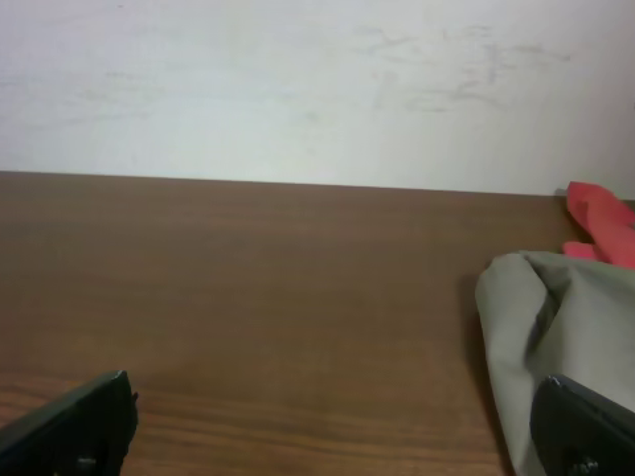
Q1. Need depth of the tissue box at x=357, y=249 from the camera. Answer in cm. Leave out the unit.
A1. Not in frame.

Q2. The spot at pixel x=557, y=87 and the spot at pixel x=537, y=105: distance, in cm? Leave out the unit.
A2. 3.0

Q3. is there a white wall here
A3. Yes.

